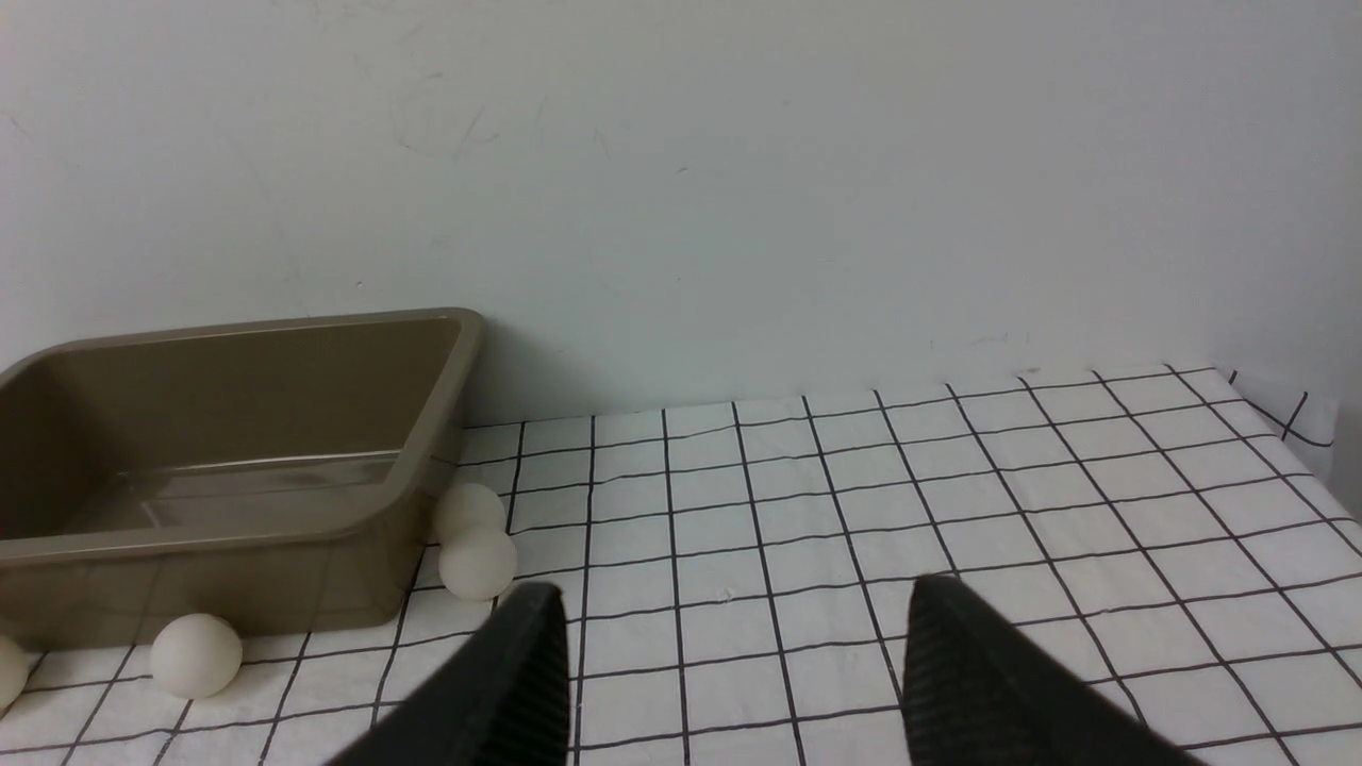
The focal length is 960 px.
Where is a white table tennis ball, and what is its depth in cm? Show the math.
Pixel: (196, 647)
Edges: (196, 614), (196, 698)
Span in the image = 698 − 614 = 84 px
Real span ≈ 3.9 cm
Distance from the camera = focal length × real span ÷ span in the image = 960 × 3.9 ÷ 84 = 44.6 cm
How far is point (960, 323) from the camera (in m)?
0.627
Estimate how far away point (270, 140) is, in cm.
56.5
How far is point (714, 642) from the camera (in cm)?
46.6
